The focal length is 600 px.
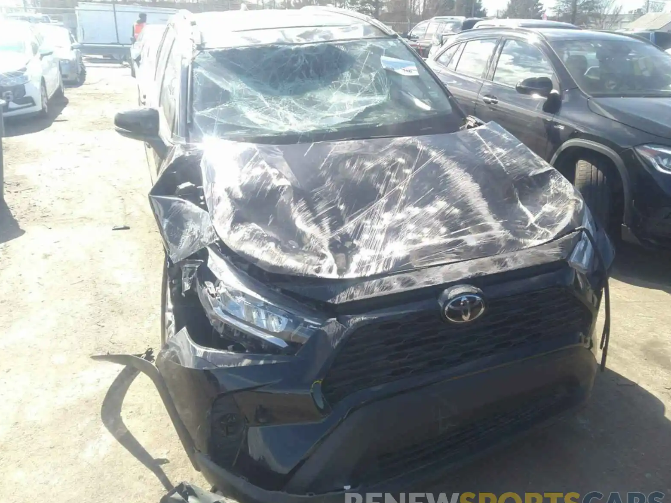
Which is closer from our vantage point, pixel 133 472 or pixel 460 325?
pixel 460 325

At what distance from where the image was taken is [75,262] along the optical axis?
16.2 ft

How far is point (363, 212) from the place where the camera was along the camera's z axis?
2.46 meters

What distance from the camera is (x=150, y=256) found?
5064mm

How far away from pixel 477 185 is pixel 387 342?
39.2 inches

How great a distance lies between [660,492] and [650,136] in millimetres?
2751

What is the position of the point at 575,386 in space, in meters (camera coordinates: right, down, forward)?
(0.98, 0.55, 2.44)

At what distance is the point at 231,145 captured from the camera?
2922 millimetres

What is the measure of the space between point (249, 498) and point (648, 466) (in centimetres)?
184

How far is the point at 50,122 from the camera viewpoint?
10.5m

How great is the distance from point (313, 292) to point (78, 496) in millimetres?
1467

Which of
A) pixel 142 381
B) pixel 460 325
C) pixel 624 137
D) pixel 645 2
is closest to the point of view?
pixel 460 325

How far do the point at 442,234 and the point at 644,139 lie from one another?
2.86 meters

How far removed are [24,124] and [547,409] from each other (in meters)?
10.4

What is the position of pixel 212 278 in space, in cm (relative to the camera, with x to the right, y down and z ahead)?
(-45, 10, 224)

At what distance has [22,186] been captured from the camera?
6.95 metres

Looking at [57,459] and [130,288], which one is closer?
[57,459]

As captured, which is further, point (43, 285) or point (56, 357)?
point (43, 285)

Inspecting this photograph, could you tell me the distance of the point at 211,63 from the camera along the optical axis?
3533 millimetres

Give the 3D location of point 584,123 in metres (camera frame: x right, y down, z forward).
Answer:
(2.03, -1.04, 4.82)

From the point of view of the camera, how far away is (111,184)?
6994mm

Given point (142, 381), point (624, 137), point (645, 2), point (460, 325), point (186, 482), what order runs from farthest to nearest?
point (645, 2), point (624, 137), point (142, 381), point (186, 482), point (460, 325)

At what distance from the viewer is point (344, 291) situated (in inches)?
80.8
